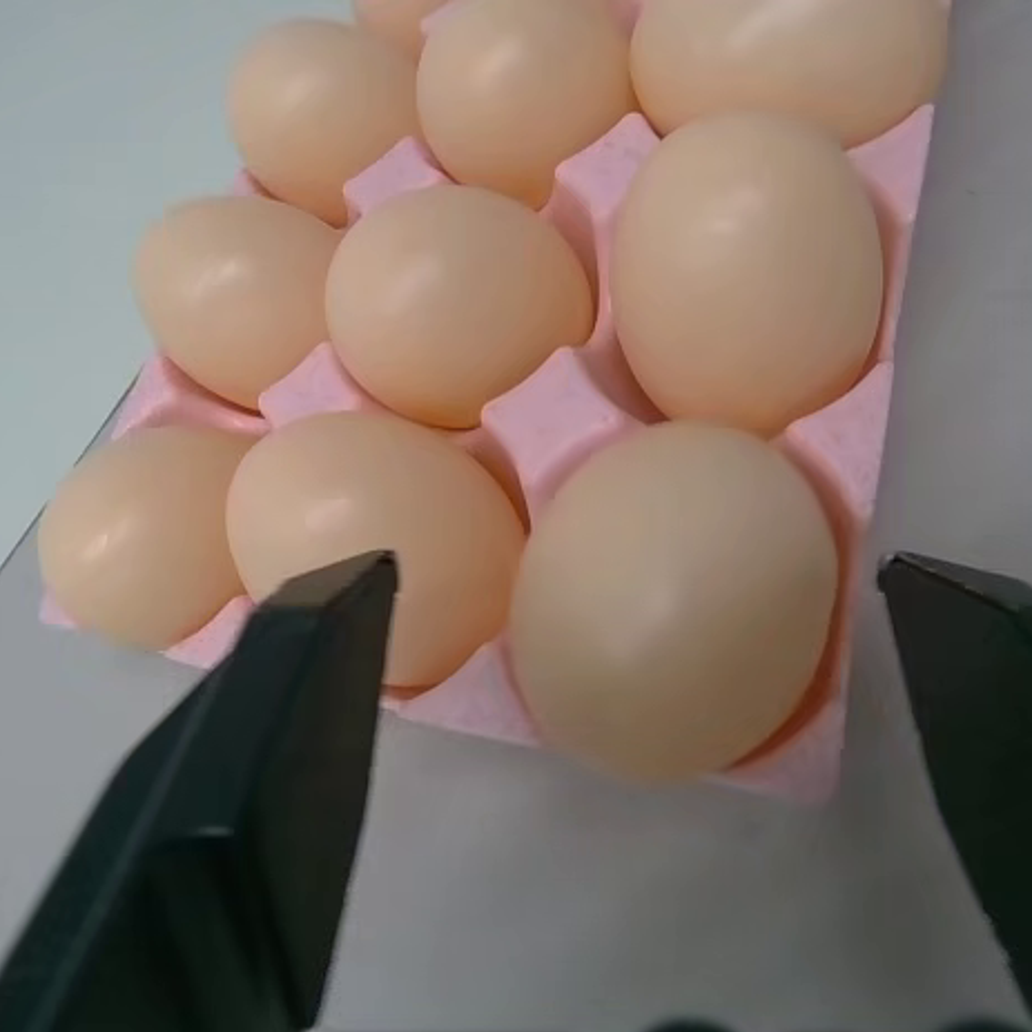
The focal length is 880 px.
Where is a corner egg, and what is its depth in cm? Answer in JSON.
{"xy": [678, 598], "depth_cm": 9.3}
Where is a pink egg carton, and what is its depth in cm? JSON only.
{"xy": [560, 415], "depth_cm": 12.5}
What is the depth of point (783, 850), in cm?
12.2
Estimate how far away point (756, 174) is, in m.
0.12
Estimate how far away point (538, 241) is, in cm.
13.6
